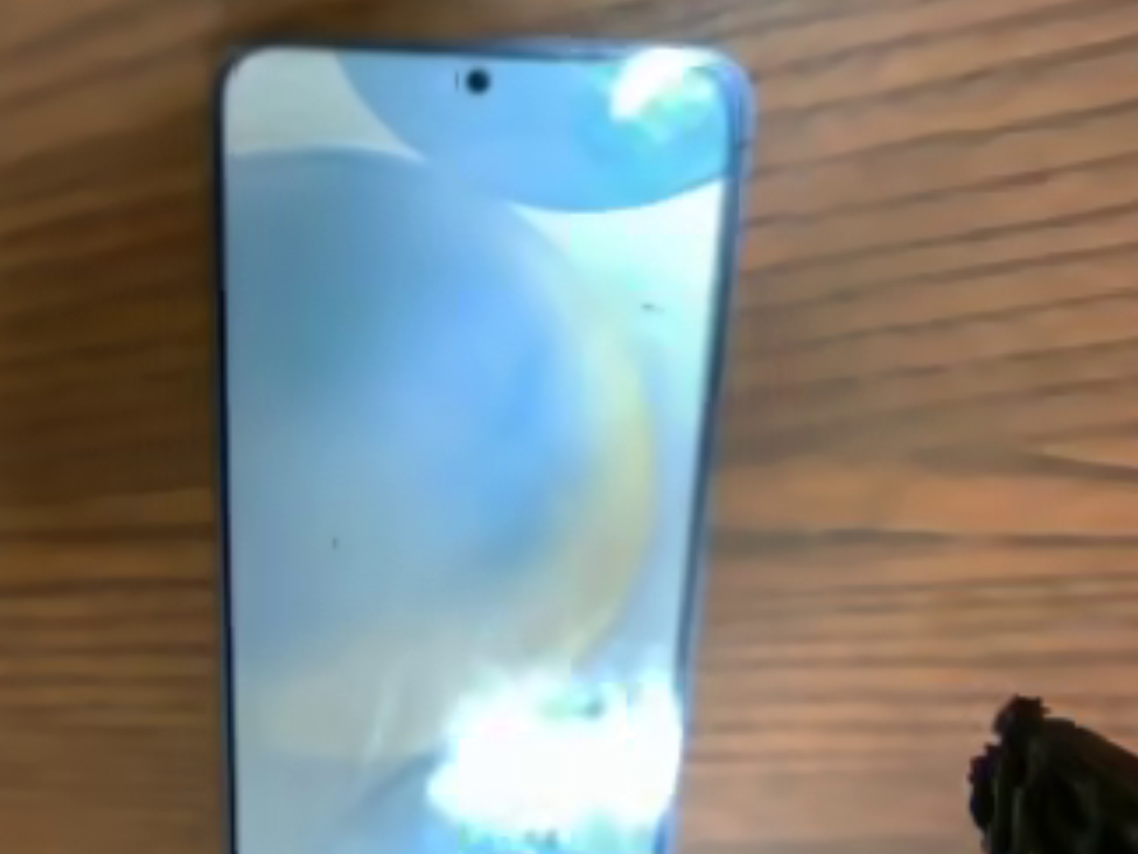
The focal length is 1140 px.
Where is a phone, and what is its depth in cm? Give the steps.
Pixel: (477, 197)
Opposite edges: (222, 507), (701, 511)
Apparent size = sqrt((701 - 222)**2 + (511 - 507)**2) = 479 px
Actual size ~ 7.4 cm
Depth = focal length * actual size / apparent size = 1140 * 7.4 / 479 = 17.6 cm
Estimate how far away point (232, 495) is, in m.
0.175
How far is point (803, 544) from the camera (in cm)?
18.6
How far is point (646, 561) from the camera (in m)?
0.178
